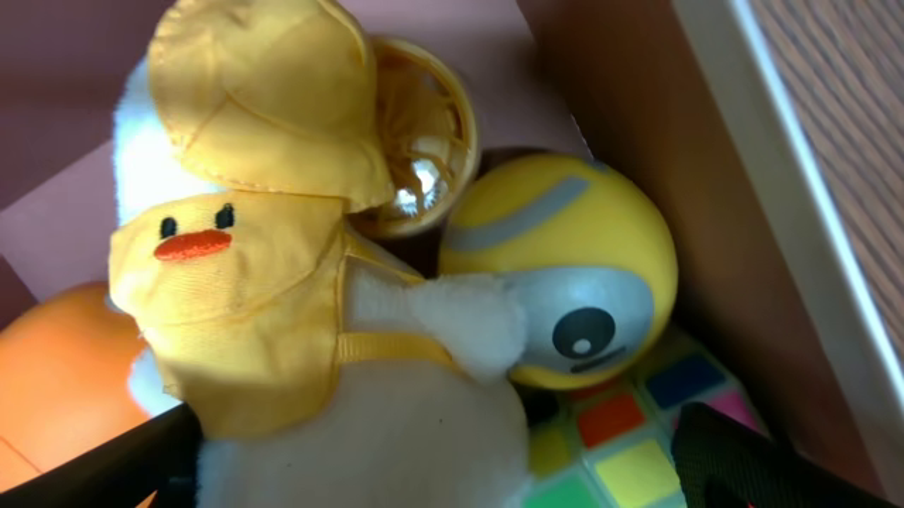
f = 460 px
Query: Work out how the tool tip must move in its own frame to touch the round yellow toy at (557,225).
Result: 2.4 cm to the right, 3.3 cm up, 2.4 cm forward.
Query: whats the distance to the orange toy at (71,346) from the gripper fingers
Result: 8.8 cm.
